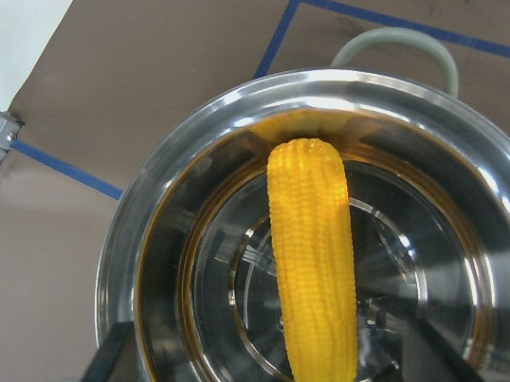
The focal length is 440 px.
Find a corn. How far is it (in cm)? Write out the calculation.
Position in the image: (306, 172)
Opposite edges: (277, 272), (352, 265)
Size in the image = sqrt((352 - 277)^2 + (272 - 265)^2) = 75 px
Real size: about 4.5 cm
Depth = focal length * real size / size in the image = 440 * 4.5 / 75 = 26.4 cm
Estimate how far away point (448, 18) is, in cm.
37.1
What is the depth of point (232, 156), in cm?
28.3
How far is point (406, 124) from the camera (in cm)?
24.0
